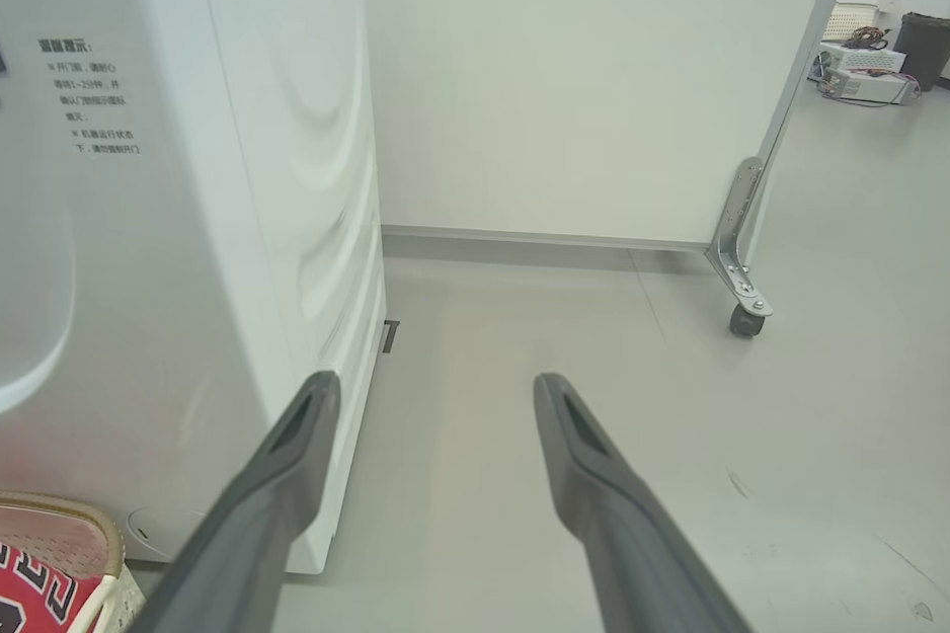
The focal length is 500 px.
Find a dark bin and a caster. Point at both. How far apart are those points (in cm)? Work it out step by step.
Dark bin: at (930, 36), depth ≈ 197.4 cm
Caster: at (744, 320), depth ≈ 76.5 cm
Offset in the image plane ≈ 208.7 cm
Depth offset = 197.4 - 76.5 = 120.9 cm
Straight-line distance = sqrt(offset in the image plane^2 + depth offset^2) = sqrt(208.7^2 + 120.9^2) = 241.2 cm
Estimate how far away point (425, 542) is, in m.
0.519
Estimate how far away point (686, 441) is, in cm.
62.4
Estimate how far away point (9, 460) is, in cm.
36.6
